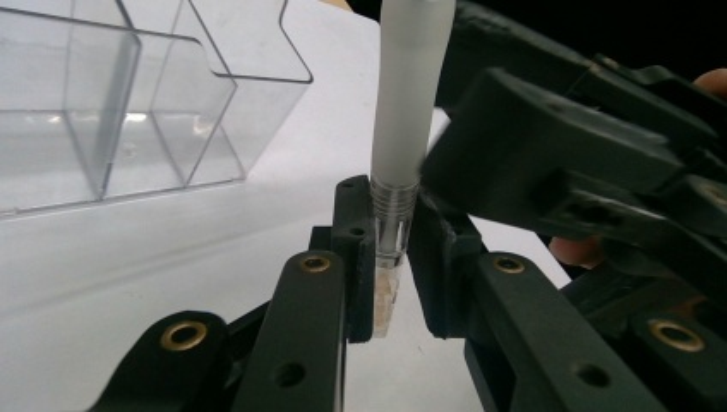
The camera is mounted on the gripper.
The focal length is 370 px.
(1) Check which of the spot at (208, 213) and the spot at (132, 311) is farther from the camera.
Solution: the spot at (208, 213)
(2) In terms of distance to the camera, which is greater: the frosted pen at pixel (408, 129) or the spot at (179, 265)?
Solution: the spot at (179, 265)
(3) dist the spot at (414, 315) to the frosted pen at pixel (408, 129)?
Solution: 202 mm
(4) What's the as-the-crow-flies distance from the spot at (259, 323) to the spot at (179, 265)?
Solution: 136 mm
(5) What's the camera's distance to the spot at (114, 40)?
Solution: 111 mm
(6) Quick one: depth of the spot at (396, 246)?
Solution: 107 mm
(7) Estimate the camera's range to the spot at (414, 315).
Solution: 261 mm
(8) Depth to the spot at (259, 323), please.
Solution: 70 mm
